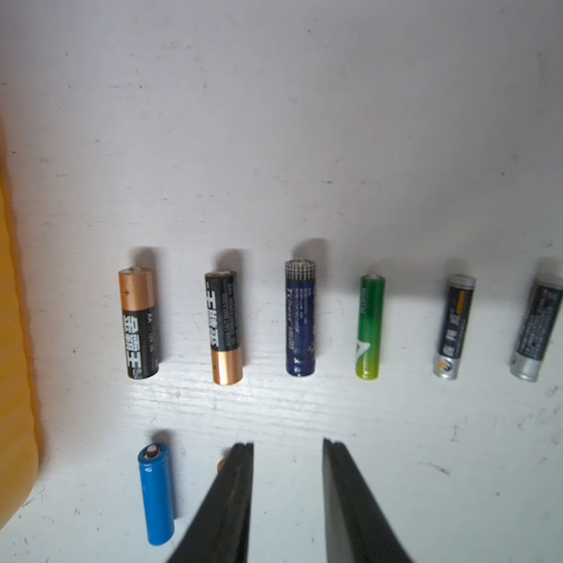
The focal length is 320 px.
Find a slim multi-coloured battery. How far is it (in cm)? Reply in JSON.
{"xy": [547, 292], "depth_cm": 12.4}
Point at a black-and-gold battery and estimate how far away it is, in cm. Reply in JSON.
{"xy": [138, 280], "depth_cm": 13.8}
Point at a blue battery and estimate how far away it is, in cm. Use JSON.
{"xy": [300, 268], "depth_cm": 12.8}
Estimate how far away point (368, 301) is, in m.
0.132
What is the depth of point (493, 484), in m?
0.152
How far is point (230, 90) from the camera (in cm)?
12.9
